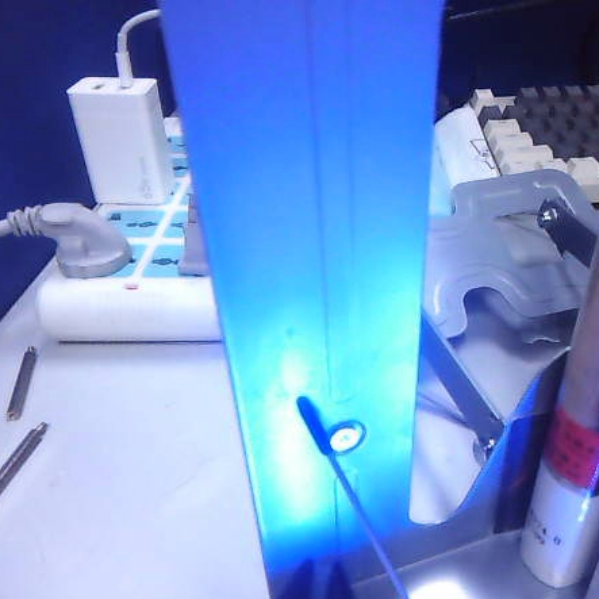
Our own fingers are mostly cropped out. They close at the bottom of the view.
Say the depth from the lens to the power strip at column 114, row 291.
0.307 metres
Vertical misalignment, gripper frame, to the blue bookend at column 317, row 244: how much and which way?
up by 0.043 metres
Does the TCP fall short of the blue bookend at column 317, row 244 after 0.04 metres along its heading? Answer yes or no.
no
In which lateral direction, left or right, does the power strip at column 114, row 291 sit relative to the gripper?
left
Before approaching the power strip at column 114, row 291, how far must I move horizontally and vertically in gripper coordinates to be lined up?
left by 0.126 metres, down by 0.054 metres
